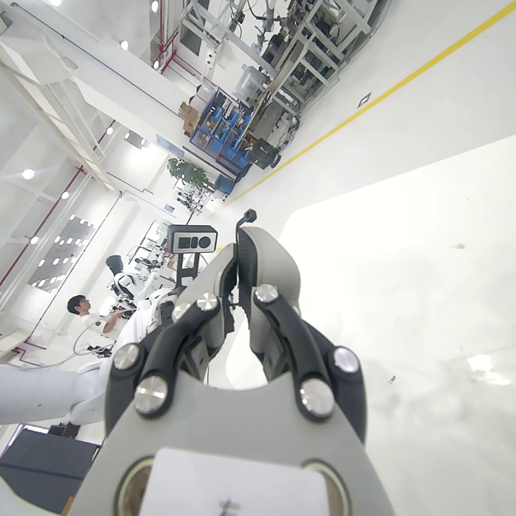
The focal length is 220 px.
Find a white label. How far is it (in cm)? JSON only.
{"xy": [188, 483], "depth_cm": 4.3}
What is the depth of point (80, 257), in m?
6.315
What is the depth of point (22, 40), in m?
3.129
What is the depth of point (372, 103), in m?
1.965
